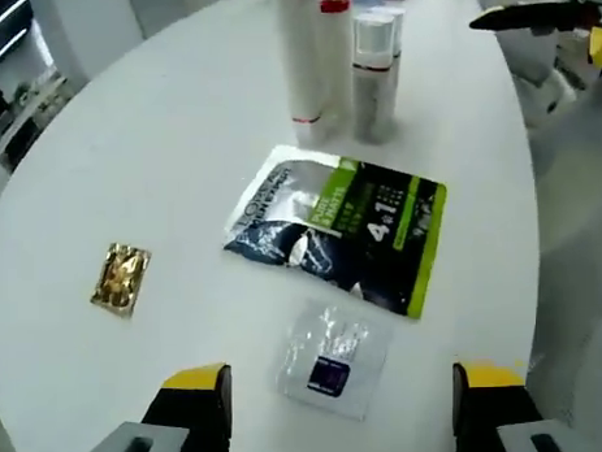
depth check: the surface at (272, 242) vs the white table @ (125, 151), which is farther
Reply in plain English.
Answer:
I think the white table @ (125, 151).
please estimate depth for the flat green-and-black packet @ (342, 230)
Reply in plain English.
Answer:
I'd say 19.8 cm.
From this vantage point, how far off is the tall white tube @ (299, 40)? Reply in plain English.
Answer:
I'd say 16.1 cm.
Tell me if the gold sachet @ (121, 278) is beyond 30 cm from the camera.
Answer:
no
